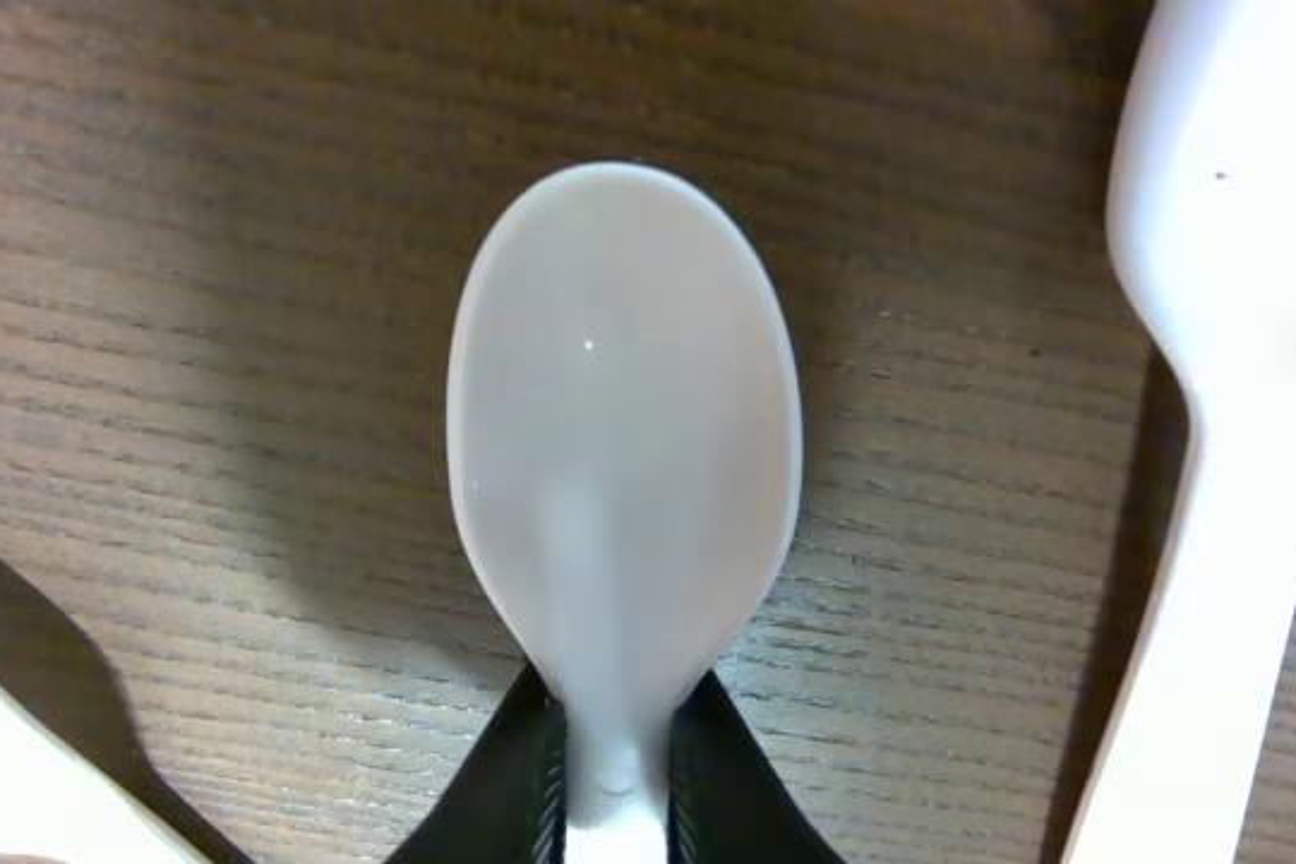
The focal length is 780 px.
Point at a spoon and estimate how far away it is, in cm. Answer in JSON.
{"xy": [620, 368], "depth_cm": 7.4}
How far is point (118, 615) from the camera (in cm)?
9.1
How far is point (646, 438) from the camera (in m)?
0.077
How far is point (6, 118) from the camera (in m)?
0.067
